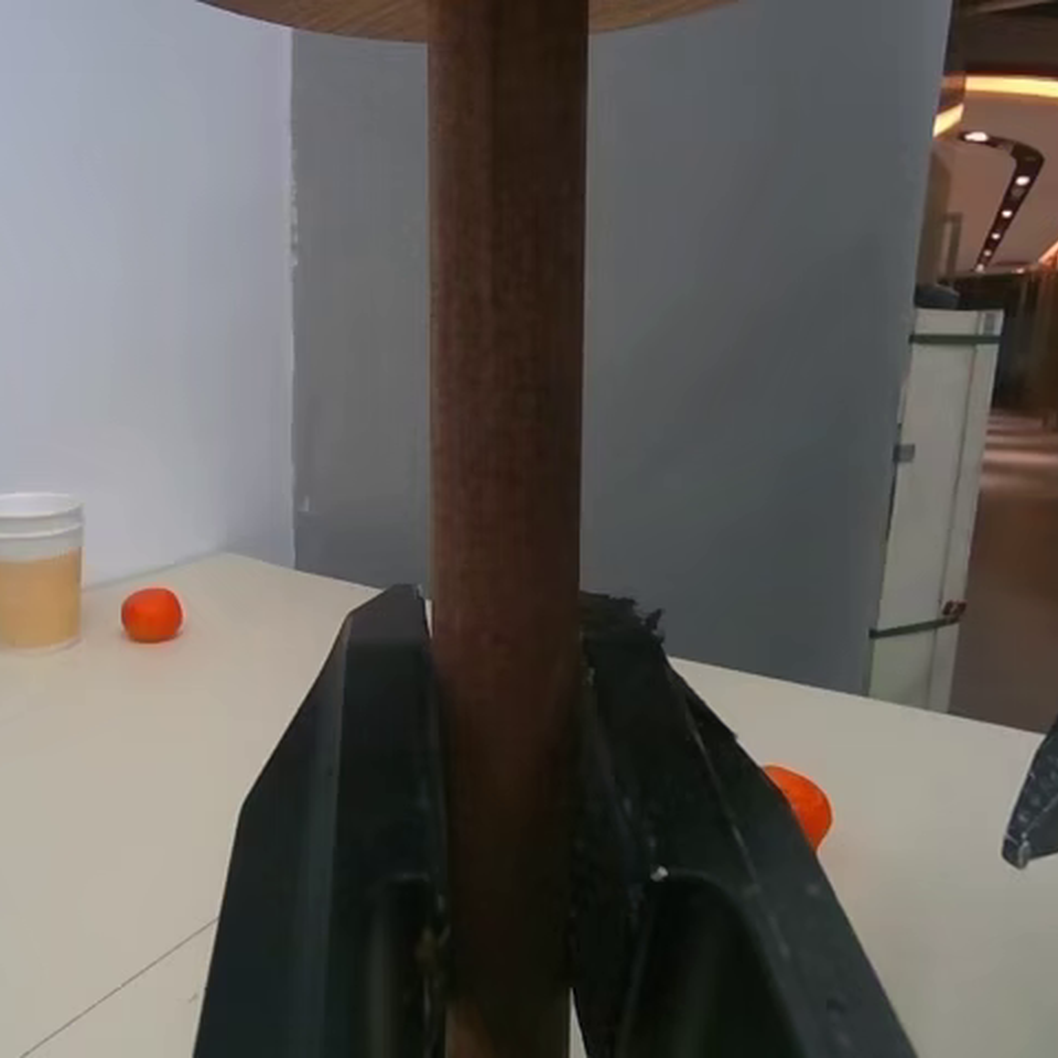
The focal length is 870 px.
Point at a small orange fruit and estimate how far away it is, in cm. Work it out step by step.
Pixel: (150, 616)
Edges: (122, 616), (181, 616)
Span in the image = 181 − 122 = 59 px
Real span ≈ 4.3 cm
Depth = focal length × real span ÷ span in the image = 870 × 4.3 ÷ 59 = 63.4 cm
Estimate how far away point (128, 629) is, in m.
0.64
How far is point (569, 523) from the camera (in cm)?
6.9
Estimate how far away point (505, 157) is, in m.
0.07
